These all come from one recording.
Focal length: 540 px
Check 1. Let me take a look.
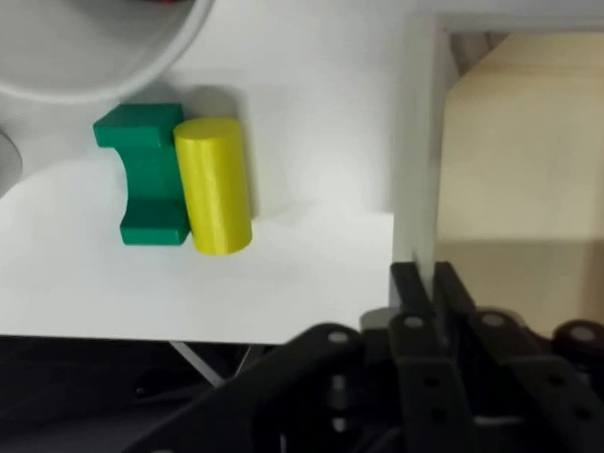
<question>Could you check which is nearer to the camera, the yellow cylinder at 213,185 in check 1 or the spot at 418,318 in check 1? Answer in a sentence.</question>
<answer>The nearer to the camera, of the yellow cylinder at 213,185 in check 1 and the spot at 418,318 in check 1, is the spot at 418,318 in check 1.</answer>
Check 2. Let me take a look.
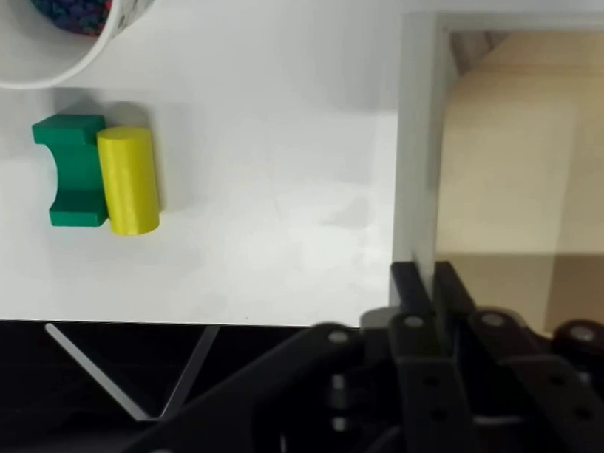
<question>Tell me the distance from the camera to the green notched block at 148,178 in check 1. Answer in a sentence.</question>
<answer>The green notched block at 148,178 in check 1 has a depth from the camera of 0.255 m.</answer>
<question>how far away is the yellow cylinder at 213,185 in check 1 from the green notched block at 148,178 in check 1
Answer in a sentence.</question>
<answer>The yellow cylinder at 213,185 in check 1 lies at a distance from the green notched block at 148,178 in check 1 of about 0.036 m.</answer>
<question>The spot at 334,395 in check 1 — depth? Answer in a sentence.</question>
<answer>The spot at 334,395 in check 1 lies at roughly 0.119 m from the camera.</answer>
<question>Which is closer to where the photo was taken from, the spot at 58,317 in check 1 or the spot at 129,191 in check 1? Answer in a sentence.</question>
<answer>Weighing the spot at 58,317 in check 1 against the spot at 129,191 in check 1 for camera distance, the nearer is the spot at 129,191 in check 1.</answer>
